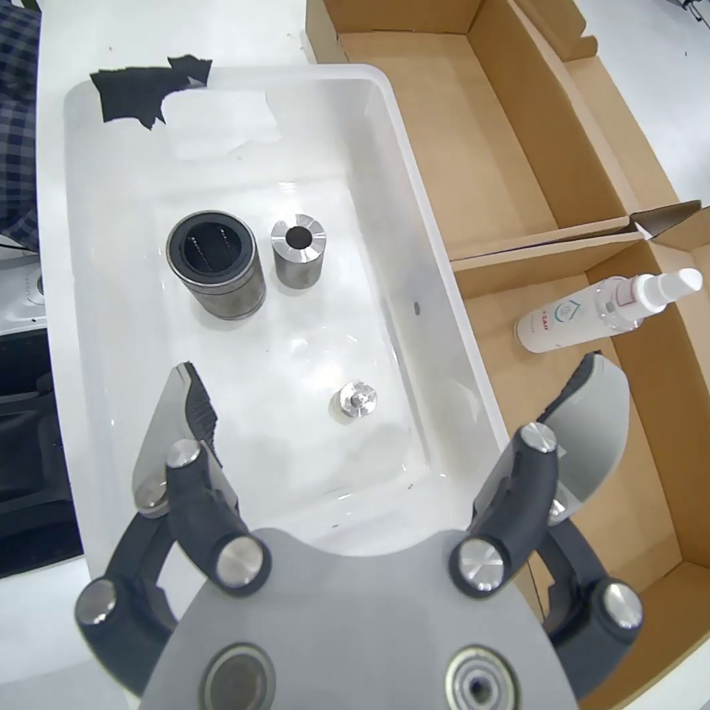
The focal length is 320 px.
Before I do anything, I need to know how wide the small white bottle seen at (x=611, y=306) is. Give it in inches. 1.5 in
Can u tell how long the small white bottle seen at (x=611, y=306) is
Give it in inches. 5.5 in
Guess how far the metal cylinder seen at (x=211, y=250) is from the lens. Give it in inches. 8.5 in
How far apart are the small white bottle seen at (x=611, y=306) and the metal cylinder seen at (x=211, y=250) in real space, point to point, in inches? 10.7 in
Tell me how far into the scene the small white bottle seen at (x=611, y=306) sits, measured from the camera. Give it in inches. 8.1 in
